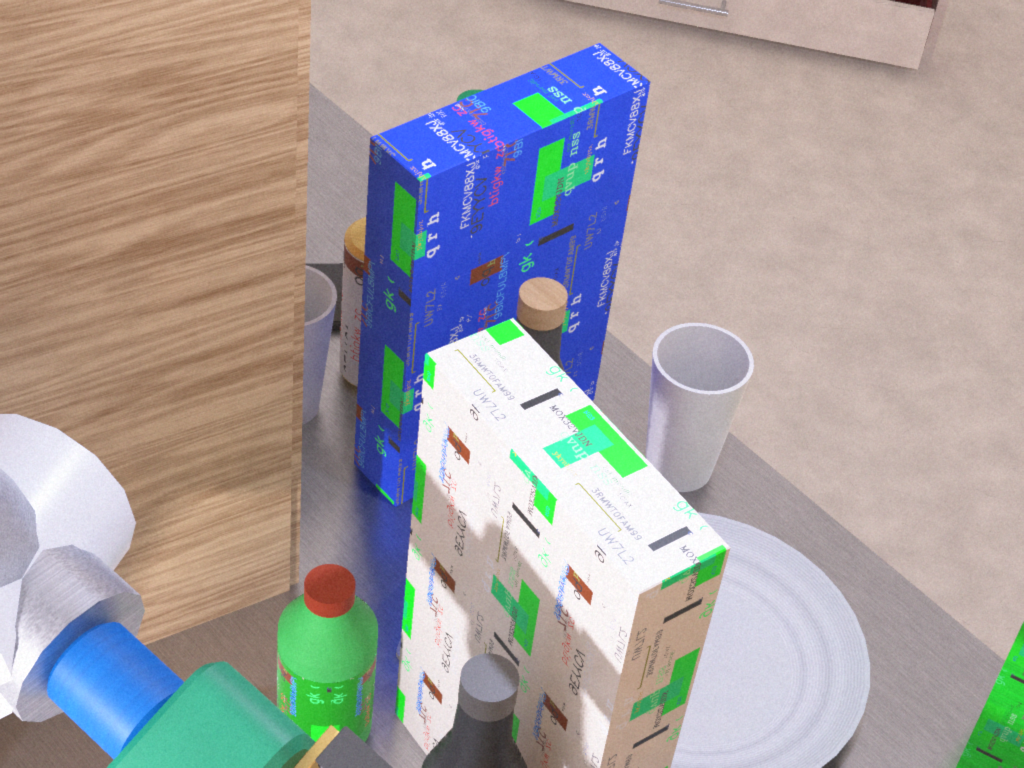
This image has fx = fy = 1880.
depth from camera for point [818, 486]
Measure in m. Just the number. 2.40
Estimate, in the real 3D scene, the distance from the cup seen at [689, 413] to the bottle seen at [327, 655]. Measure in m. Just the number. 0.33
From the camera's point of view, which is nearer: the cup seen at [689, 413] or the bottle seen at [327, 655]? bottle
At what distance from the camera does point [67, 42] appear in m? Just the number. 0.88
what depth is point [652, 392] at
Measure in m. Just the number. 1.31
